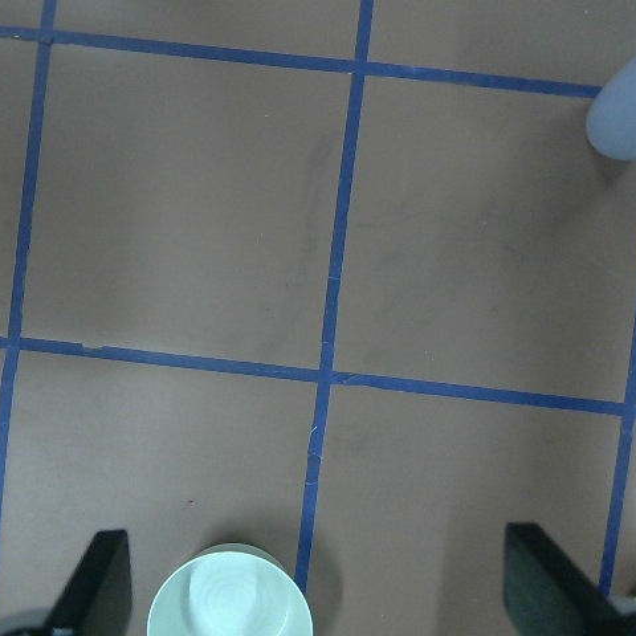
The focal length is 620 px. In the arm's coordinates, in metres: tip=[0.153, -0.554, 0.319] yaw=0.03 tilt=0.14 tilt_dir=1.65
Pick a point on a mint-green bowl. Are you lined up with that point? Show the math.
Mint-green bowl: pixel (229, 598)
Going straight down, the gripper lands at: (290, 408)
Gap right in the image ≈ -0.051 m
Gap up in the image ≈ -0.149 m
Image right, in the arm's axes = (cos(yaw), sin(yaw)) = (cos(0.03), sin(0.03)) = (1.000, 0.030)
Image up, in the arm's axes = (-sin(yaw), cos(yaw)) = (-0.030, 1.000)
Move = gap right * image right + gap up * image up = -0.051 * (1.000, 0.030) + (-0.149) * (-0.030, 1.000) = (-0.047, -0.151) m
Target = tip + move = (0.153, -0.554) + (-0.047, -0.151) = (0.106, -0.705) m
Distance to move = sqrt((-0.047)^2 + (-0.151)^2) = 0.158 m
Lined up (within 0.02 m)? 0.158 >= 0.02, so no
